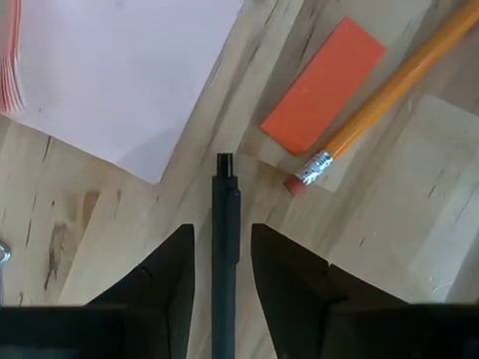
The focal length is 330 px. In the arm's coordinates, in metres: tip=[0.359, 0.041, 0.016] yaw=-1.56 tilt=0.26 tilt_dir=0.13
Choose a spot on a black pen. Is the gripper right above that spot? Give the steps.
Black pen: pixel (223, 213)
Where the gripper would land: (224, 220)
Offset right in the picture: about -0.001 m
Offset up in the picture: about 0.003 m
Picture right, in the arm's axes = (cos(yaw), sin(yaw)) = (cos(-1.56), sin(-1.56)) = (0.011, -1.000)
Picture up, in the arm's axes = (-sin(yaw), cos(yaw)) = (1.000, 0.011)
Move = offset right * picture right + offset up * picture up = -0.001 * (0.011, -1.000) + 0.003 * (1.000, 0.011) = (0.003, 0.001) m
Target = tip + move = (0.359, 0.041) + (0.003, 0.001) = (0.362, 0.042) m
Distance to move = sqrt(0.003^2 + 0.001^2) = 0.003 m
Lined up (within 0.02 m)? 0.003 < 0.02, so yes
